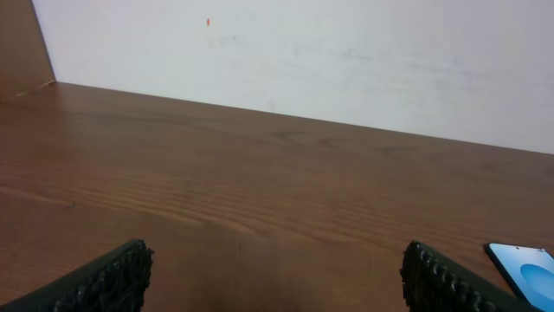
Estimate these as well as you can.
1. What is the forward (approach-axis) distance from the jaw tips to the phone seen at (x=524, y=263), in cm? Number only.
16
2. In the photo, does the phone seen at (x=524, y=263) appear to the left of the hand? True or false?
false
